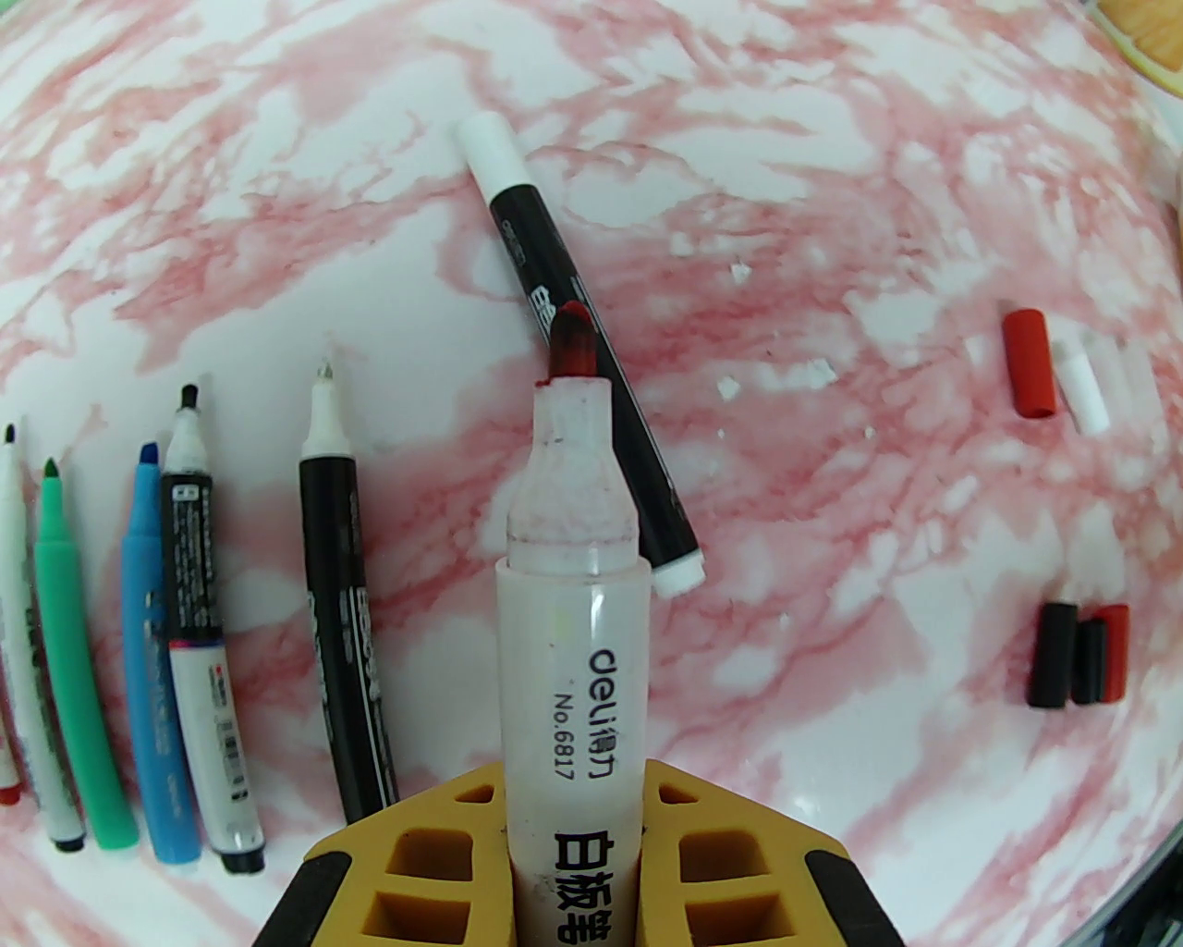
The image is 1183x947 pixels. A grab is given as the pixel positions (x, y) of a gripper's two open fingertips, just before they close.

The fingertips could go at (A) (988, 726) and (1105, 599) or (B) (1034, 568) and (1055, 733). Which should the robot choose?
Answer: B

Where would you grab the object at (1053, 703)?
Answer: [[1021, 753], [1066, 560]]

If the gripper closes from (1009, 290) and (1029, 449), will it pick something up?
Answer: Yes

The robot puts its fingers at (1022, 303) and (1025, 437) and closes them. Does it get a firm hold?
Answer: Yes

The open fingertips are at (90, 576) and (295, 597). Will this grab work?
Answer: Yes

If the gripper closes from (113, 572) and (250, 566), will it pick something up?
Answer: Yes

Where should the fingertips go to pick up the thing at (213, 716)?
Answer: [[107, 634], [266, 633]]

